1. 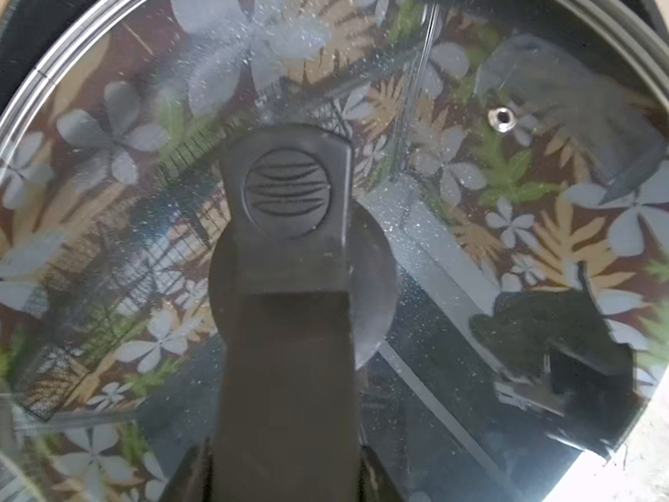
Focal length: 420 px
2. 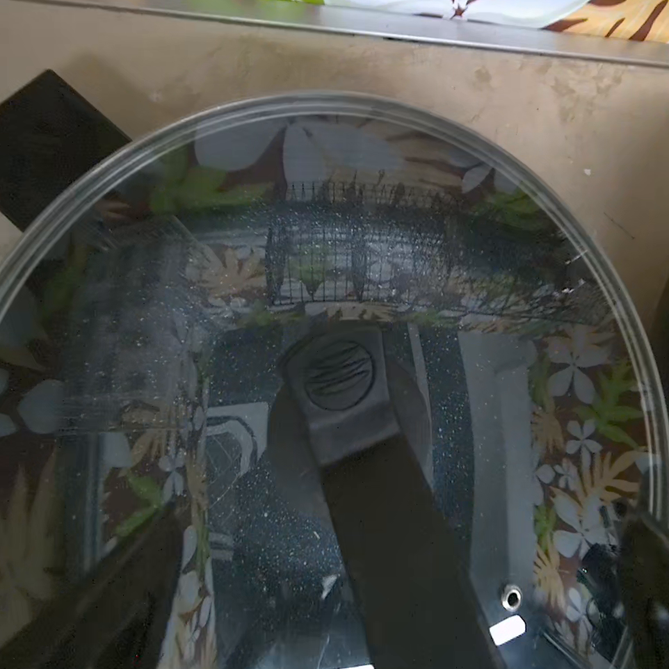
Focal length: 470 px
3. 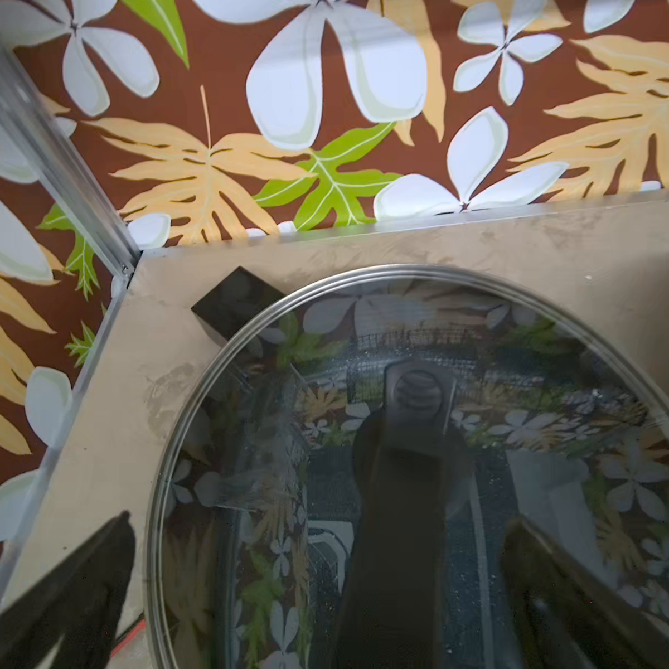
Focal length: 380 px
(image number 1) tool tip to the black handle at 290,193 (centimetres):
6
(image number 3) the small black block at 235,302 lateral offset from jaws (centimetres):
left 9
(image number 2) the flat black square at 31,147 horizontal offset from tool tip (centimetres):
left 20
